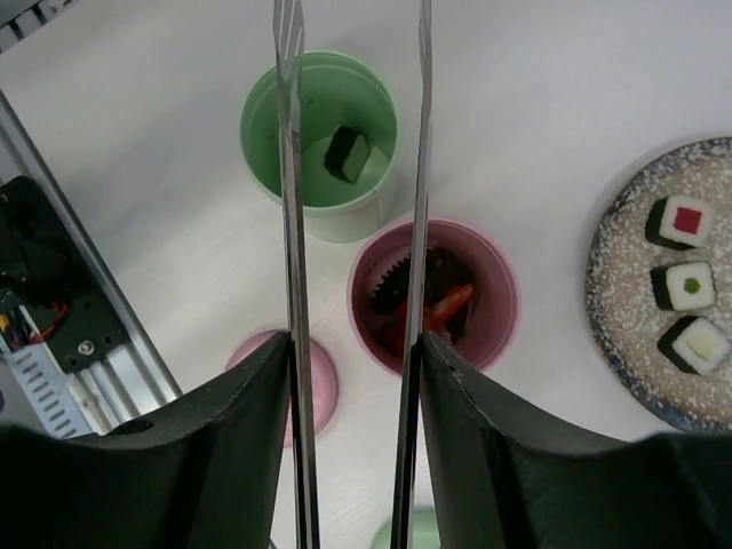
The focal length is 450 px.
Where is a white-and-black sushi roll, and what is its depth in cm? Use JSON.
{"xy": [692, 343], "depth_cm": 38.0}
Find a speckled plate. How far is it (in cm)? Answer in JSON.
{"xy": [629, 325], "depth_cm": 40.6}
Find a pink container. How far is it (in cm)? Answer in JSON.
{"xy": [492, 325], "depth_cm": 32.4}
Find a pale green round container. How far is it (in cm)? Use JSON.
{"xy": [341, 92], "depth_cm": 31.4}
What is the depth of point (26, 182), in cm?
44.1
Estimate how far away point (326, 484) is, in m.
0.421
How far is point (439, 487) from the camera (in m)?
0.109
